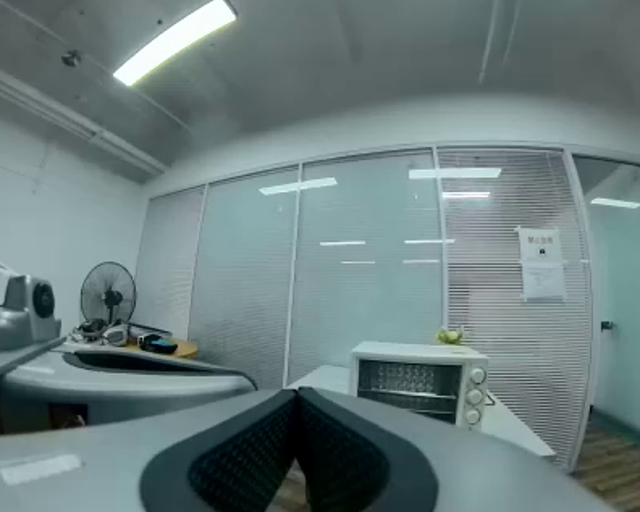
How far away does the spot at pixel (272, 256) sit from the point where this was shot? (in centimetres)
approx. 197.4 centimetres
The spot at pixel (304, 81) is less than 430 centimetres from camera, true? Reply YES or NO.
YES
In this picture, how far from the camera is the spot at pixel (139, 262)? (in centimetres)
approx. 258.2 centimetres
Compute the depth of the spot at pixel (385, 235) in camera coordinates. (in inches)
approx. 67.7 inches
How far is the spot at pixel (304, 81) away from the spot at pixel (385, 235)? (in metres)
approx. 1.878 metres
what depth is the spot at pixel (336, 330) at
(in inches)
approx. 66.3 inches
